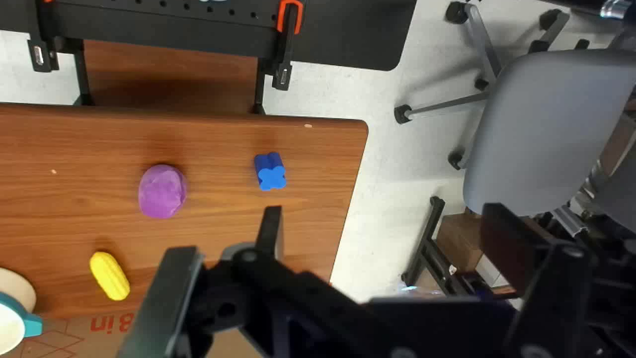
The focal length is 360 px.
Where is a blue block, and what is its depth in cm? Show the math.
Pixel: (271, 171)
Endpoints: (256, 174), (285, 168)
Span in pixels = √((285 − 256)² + (174 − 168)²) = 30 px
Physical span ≈ 3.7 cm
Depth = focal length × physical span ÷ span in pixels = 360 × 3.7 ÷ 30 = 44.4 cm
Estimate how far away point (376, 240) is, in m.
1.64
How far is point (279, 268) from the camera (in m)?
0.10
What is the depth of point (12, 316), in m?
0.48
